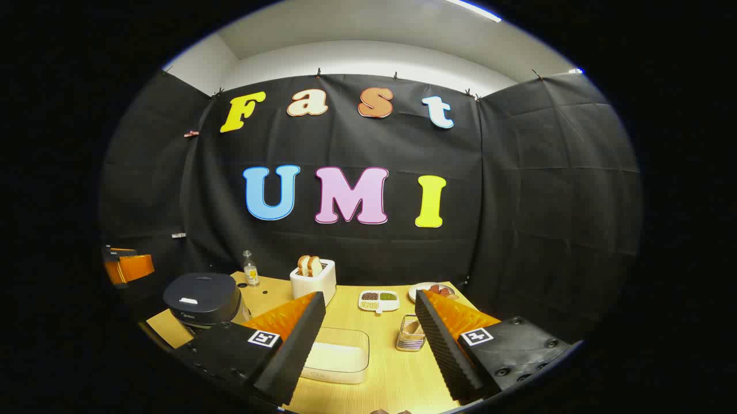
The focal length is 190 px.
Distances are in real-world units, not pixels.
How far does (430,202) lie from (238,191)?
3.406 ft

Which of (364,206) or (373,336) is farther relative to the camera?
(364,206)

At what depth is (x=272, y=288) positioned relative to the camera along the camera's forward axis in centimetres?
69.3

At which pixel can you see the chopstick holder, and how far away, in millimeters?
(410, 334), 346 millimeters

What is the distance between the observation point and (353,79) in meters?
0.866

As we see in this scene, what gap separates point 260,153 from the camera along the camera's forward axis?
2.640ft

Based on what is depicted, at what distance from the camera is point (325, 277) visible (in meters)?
0.612

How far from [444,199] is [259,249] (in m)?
1.055

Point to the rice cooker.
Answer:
(201, 298)

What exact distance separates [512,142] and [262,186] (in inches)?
57.08

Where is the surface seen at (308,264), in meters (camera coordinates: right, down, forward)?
(-0.211, 0.211, 0.596)

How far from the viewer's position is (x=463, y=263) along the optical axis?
3.282 ft

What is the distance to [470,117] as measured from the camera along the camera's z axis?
101.2cm

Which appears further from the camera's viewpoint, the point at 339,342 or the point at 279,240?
the point at 279,240

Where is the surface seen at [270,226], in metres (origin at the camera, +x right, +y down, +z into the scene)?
(-0.506, 0.086, 0.845)

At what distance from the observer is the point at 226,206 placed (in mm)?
779

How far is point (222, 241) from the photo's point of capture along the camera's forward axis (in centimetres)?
77.5

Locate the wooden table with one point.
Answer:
[398,373]

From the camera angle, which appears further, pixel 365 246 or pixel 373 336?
pixel 365 246

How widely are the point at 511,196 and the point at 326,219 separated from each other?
1026 mm
